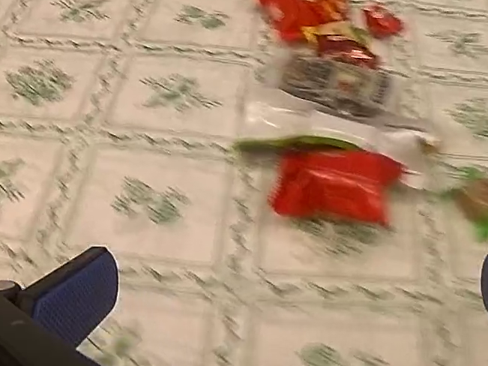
which way must the dark packet located at (333, 85) travel sideways to end up centred in the photo? -> left
Where the small green-wrapped sweet is the reference, is the red packet located at (330, 193) right or left of it in the photo? -> left
If the robot picked up the dark packet located at (333, 85), which way would it have to carry it in the image to reach the small green-wrapped sweet, down or up? -> down
On the screen, to get to the red packet located at (330, 193), which vertical direction does the dark packet located at (333, 85) need to take? -> down
Does the red packet located at (330, 193) have a width below 20mm? Answer yes or no. -> no
